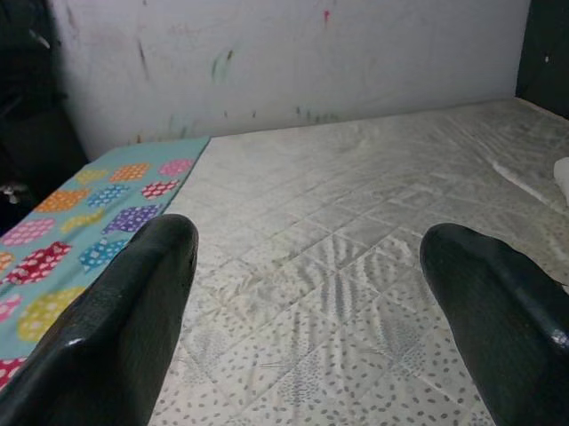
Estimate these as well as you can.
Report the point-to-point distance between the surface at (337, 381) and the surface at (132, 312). 48.3 cm
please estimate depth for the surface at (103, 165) 135.9 cm
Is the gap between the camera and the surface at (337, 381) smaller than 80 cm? yes
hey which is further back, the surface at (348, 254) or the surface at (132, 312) the surface at (348, 254)
